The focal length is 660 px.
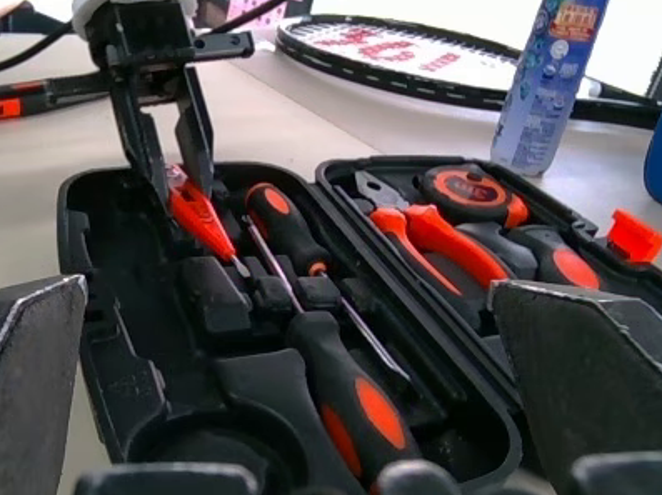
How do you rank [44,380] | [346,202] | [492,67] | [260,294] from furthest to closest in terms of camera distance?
[492,67] > [346,202] > [260,294] > [44,380]

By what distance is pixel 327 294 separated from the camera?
299mm

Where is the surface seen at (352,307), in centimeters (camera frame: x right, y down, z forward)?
(0.9, 2.8, 30.6)

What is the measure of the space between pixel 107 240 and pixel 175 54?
0.10 metres

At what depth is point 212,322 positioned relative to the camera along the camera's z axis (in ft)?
0.90

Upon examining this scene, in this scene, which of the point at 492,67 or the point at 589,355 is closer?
the point at 589,355

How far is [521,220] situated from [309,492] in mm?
382

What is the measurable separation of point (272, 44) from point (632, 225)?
502 mm

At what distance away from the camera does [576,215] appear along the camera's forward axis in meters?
0.41

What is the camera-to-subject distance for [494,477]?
229 millimetres

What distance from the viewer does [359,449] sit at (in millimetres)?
226

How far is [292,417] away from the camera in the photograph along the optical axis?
0.23 m

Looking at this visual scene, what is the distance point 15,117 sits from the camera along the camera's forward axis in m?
0.47

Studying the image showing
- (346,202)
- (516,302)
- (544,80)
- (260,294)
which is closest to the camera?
(516,302)

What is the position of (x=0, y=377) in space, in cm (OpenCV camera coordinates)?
(-3.3, 1.3, 6.2)

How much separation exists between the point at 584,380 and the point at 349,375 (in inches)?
6.85

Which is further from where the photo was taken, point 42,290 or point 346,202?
point 346,202

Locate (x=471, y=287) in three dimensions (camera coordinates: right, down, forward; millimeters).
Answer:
(67, 20, 331)

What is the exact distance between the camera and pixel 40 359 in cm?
7.6

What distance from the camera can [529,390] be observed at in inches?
3.70

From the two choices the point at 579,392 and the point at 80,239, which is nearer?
the point at 579,392

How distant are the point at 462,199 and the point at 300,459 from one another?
0.23m

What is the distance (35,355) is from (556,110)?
51.1cm
